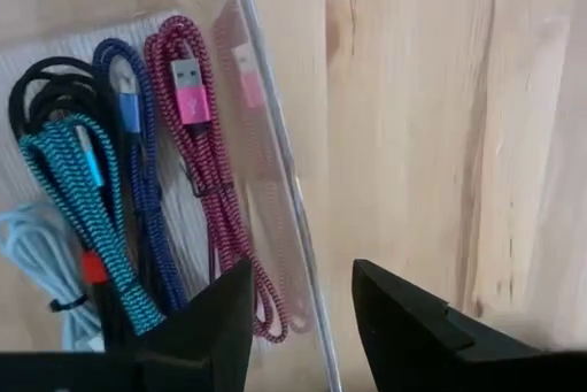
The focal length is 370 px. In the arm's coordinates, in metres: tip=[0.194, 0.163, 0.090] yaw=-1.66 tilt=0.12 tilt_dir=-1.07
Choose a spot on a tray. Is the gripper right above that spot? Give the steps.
Tray: pixel (278, 207)
Spot straight below the gripper: (272, 188)
Error right in the picture: about 0.003 m
Error up in the picture: about -0.011 m
Picture right, in the arm's axes = (cos(yaw), sin(yaw)) = (cos(-1.66), sin(-1.66)) = (-0.089, -0.996)
Picture up, in the arm's axes = (-sin(yaw), cos(yaw)) = (0.996, -0.089)
Move = error right * picture right + error up * picture up = 0.003 * (-0.089, -0.996) + (-0.011) * (0.996, -0.089) = (-0.011, -0.002) m
Target = tip + move = (0.194, 0.163) + (-0.011, -0.002) = (0.183, 0.161) m
Length of the move = sqrt((-0.011)^2 + (-0.002)^2) = 0.011 m
Lined up (within 0.02 m)? 0.011 < 0.02, so yes
